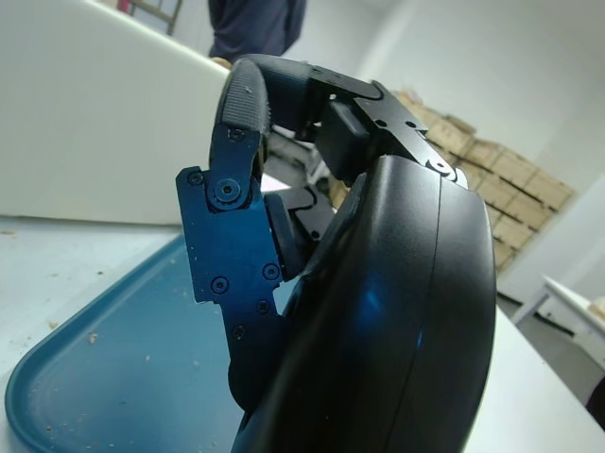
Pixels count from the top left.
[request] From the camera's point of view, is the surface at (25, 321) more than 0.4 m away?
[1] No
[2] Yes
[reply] [1]
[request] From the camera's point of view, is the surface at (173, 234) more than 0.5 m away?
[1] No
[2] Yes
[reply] [1]
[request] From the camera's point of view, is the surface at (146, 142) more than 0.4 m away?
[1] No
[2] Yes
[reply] [1]
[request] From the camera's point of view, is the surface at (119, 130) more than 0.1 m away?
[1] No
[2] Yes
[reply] [2]
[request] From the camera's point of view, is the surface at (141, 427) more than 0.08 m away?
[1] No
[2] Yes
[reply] [2]
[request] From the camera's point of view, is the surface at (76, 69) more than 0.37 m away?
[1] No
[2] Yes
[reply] [1]
